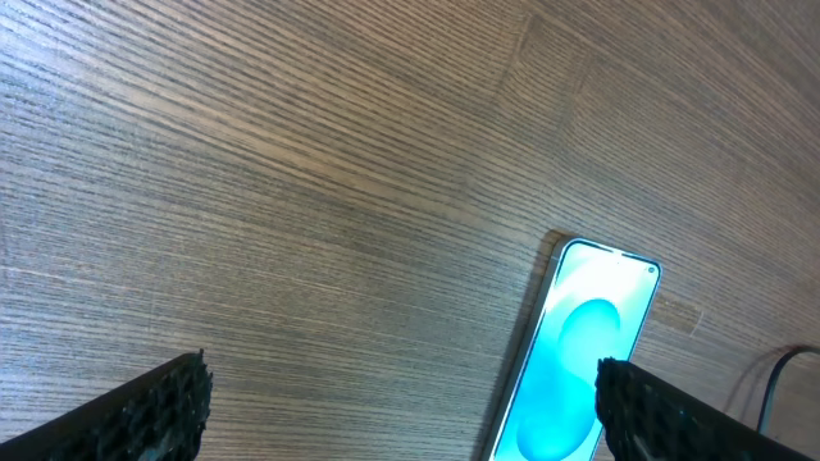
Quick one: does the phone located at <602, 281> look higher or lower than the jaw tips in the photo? higher
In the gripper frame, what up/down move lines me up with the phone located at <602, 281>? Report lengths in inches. 1.7 inches down
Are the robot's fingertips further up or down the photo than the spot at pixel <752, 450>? up
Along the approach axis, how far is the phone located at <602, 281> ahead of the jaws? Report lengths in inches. 4.2 inches
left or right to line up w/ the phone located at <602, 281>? right
